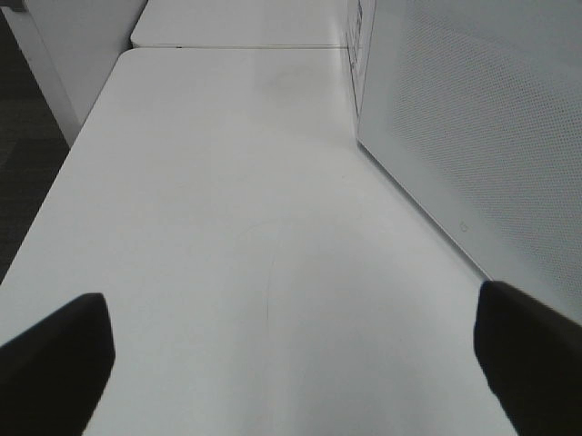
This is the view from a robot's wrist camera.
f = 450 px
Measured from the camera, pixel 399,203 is 49.2 cm away.
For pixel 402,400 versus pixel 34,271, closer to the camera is pixel 402,400.
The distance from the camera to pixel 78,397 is 10.3 cm.
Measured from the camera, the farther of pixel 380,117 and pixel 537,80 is pixel 380,117.
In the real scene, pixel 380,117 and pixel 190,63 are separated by 34.2 cm, point to point.
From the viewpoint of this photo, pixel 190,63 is 68.8 cm away.
